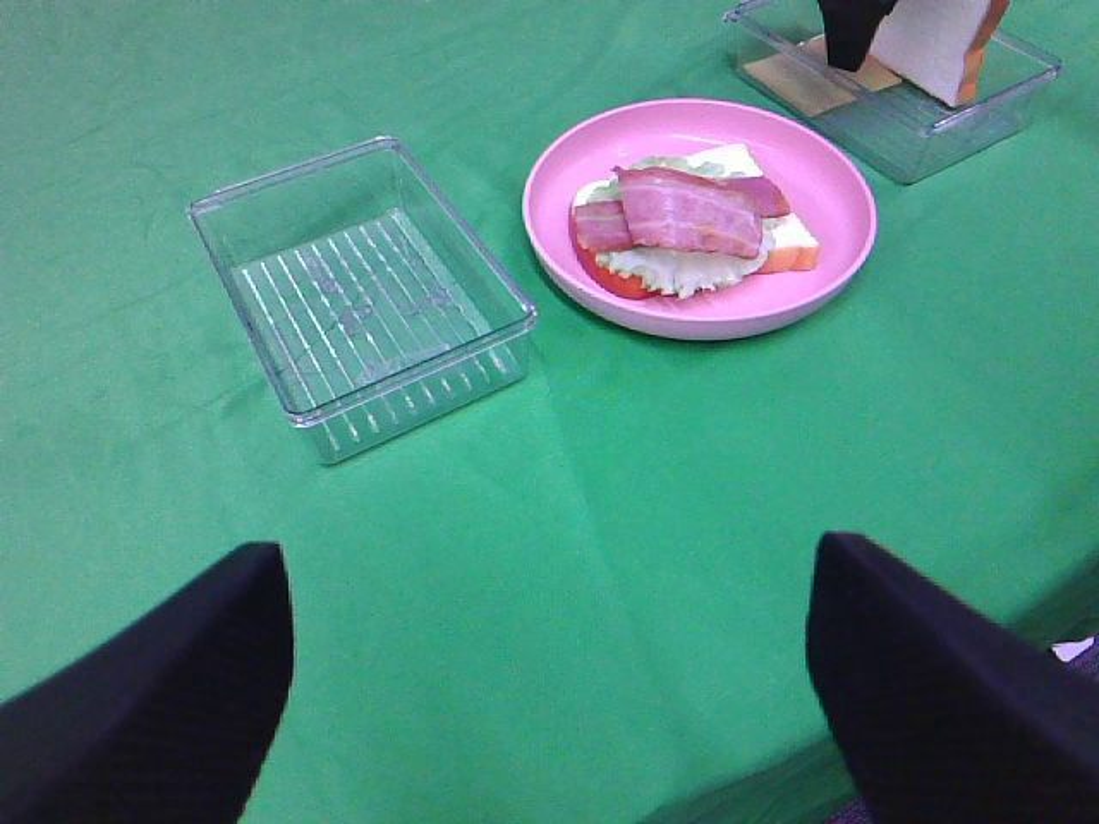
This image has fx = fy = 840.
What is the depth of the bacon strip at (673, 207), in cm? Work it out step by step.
Real size ≈ 8.0 cm
Edges: (622, 202), (760, 218)
Size in pixels = sqrt((760 - 622)^2 + (218 - 202)^2) = 139 px
Distance from the camera = focal length * real size / size in pixels = 840 * 8.0 / 139 = 48.3 cm
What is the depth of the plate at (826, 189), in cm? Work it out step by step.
Real size ≈ 20.8 cm
Edges: (524, 218), (876, 218)
Size in pixels = 876 - 524 = 352 px
Distance from the camera = focal length * real size / size in pixels = 840 * 20.8 / 352 = 49.6 cm
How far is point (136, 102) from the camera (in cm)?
65.8
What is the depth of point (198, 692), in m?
0.091
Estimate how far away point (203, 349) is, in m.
0.486
